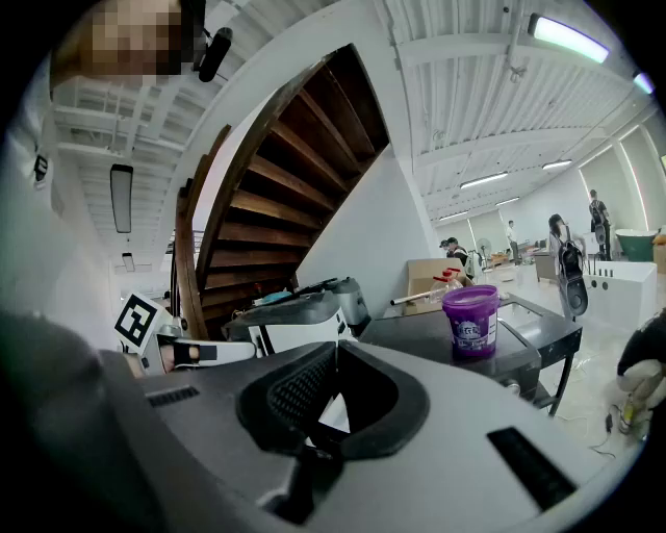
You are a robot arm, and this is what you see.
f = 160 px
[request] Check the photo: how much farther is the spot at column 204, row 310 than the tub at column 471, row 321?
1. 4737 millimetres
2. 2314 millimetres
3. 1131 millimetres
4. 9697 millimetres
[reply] 3
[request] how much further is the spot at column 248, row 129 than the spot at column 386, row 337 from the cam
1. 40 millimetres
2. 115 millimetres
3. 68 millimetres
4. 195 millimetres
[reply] 4
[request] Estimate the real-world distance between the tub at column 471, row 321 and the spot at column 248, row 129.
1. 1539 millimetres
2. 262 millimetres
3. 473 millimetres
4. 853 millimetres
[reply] 1
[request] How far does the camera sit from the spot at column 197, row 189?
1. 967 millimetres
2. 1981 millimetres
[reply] 1
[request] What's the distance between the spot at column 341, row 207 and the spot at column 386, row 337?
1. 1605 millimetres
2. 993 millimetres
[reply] 1
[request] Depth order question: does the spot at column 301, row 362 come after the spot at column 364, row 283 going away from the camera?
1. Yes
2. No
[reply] 2
